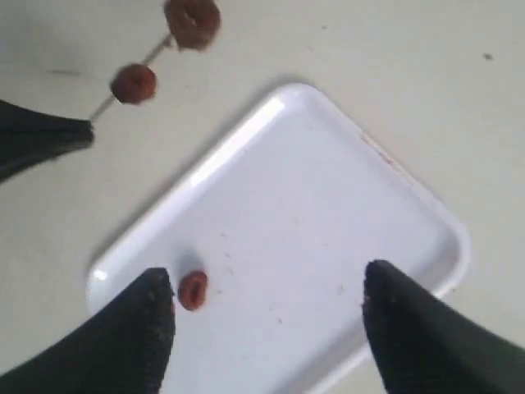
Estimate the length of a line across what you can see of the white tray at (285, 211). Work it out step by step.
True size ~ 23.6 cm
Edge pixels: (165, 380), (392, 160)
Size in the image = sqrt((392 - 165)**2 + (380 - 160)**2) = 316 px
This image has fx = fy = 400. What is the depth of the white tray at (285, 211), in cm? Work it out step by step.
Distance from the camera = focal length * true size / size in the image = 400 * 23.6 / 316 = 29.9 cm
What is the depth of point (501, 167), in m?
0.260
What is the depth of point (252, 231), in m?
0.311
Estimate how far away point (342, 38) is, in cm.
31.9
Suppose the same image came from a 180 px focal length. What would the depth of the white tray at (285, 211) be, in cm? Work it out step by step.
Distance from the camera = focal length * true size / size in the image = 180 * 23.6 / 316 = 13.4 cm
